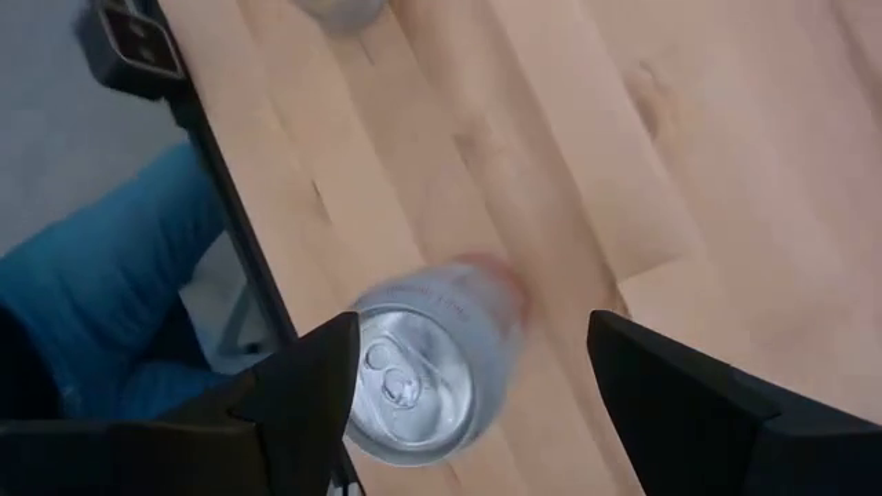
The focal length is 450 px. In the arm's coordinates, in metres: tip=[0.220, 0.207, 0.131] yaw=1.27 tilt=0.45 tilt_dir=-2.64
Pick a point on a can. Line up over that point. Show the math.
Can: at (419, 372)
Going straight down, the gripper lands at: (543, 272)
Error right in the image ≈ -0.027 m
Error up in the image ≈ -0.023 m
Image right, in the arm's axes = (cos(yaw), sin(yaw)) = (cos(1.27), sin(1.27)) = (0.296, 0.955)
Image up, in the arm's axes = (-sin(yaw), cos(yaw)) = (-0.955, 0.296)
Move = error right × image right + error up × image up = -0.027 × (0.296, 0.955) + (-0.023) × (-0.955, 0.296) = (0.014, -0.033) m
Target = tip + move = (0.220, 0.207) + (0.014, -0.033) = (0.234, 0.174) m
Distance to move = √(0.014² + (-0.033)²) = 0.036 m
Lined up before the move (within 0.02 m)? 0.036 ≥ 0.02, so no
